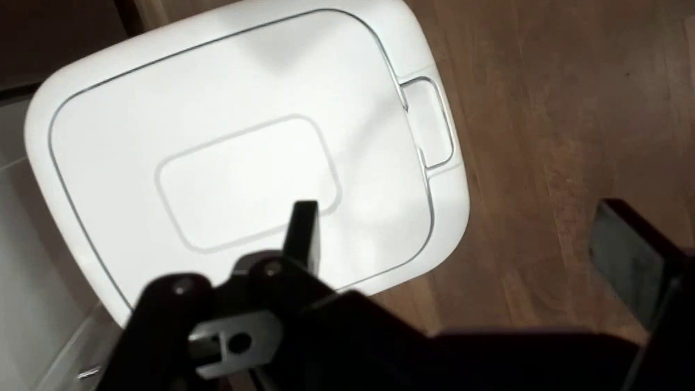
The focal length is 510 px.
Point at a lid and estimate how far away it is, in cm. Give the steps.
Location: (254, 124)
Edges: (83, 229), (408, 120)
Span in pixels = sqrt((408 - 83)**2 + (229 - 120)**2) = 343 px
Real span ~ 31.5 cm
Depth = focal length * real span / span in pixels = 510 * 31.5 / 343 = 46.8 cm
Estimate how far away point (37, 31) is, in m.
0.616
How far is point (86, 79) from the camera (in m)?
0.454
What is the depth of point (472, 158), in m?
1.141
